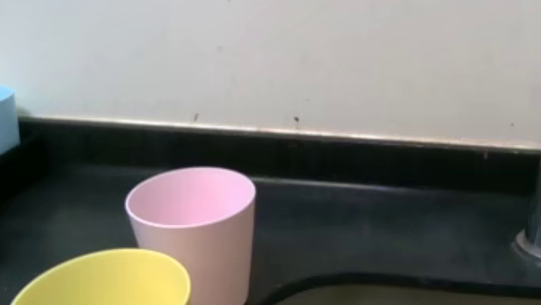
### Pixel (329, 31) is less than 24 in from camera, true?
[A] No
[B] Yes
[B] Yes

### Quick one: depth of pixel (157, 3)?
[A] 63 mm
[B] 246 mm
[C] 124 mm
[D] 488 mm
[D] 488 mm

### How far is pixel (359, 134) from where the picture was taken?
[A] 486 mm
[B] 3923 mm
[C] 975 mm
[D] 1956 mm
[A] 486 mm

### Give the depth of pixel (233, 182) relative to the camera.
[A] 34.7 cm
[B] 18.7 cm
[A] 34.7 cm

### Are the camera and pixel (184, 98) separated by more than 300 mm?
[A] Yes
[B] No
[A] Yes

